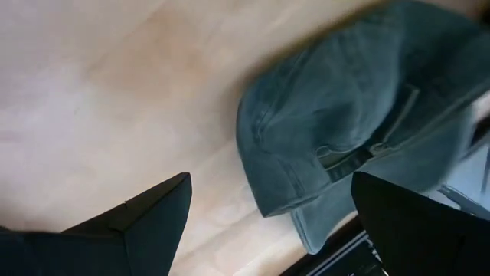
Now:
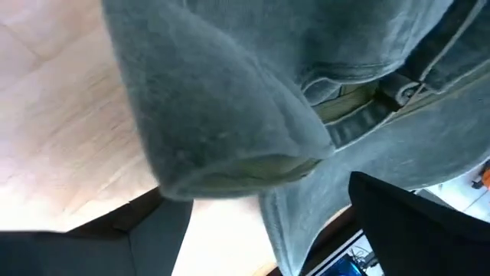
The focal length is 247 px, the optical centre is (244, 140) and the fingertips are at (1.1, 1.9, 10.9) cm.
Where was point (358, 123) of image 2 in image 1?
[349, 164]
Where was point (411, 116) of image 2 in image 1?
[387, 158]
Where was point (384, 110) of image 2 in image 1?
[365, 157]
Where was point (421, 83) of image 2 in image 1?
[383, 143]
